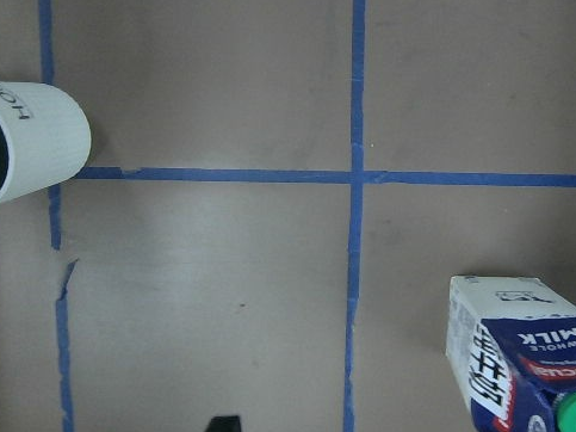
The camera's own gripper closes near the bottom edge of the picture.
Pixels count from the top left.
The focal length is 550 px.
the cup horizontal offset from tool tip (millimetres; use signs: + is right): -226
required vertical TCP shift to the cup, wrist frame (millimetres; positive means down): -94
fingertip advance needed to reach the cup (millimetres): 210
